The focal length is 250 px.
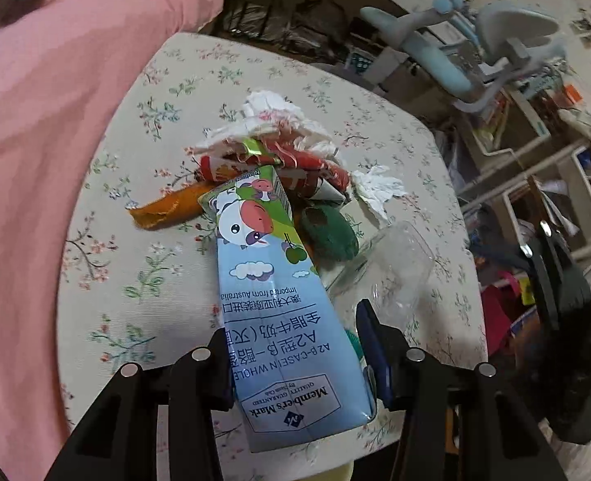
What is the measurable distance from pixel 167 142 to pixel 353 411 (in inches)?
8.00

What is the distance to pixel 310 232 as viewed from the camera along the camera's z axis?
188 millimetres

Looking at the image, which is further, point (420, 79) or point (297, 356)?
point (420, 79)

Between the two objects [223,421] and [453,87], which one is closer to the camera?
[223,421]

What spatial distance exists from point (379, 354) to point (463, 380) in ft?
0.107

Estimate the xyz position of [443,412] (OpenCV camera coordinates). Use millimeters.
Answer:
(38, 46, 47)

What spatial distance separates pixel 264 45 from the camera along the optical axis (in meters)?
1.024

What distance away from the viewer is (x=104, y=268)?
0.119 metres

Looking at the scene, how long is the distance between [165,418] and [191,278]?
0.296 feet

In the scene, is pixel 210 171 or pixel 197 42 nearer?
pixel 210 171

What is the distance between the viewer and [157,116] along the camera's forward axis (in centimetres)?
17.0

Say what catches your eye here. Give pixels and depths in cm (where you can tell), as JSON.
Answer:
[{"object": "red wrapper", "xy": [303, 164]}, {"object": "blue milk carton", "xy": [274, 304], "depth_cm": 10.0}, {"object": "orange wrapper", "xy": [168, 209], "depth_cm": 14.7}, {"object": "clear plastic bottle", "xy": [385, 262]}, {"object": "blue desk chair", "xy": [436, 61], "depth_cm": 45.2}, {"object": "pink blanket", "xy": [49, 98]}]

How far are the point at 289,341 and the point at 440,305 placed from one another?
0.758ft

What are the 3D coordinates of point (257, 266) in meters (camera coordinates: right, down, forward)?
(-0.017, 0.011, 0.111)

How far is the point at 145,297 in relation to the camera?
127 mm

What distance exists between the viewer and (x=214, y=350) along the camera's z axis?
8.3cm

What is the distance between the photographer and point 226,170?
6.24 inches

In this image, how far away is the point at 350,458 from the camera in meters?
0.137
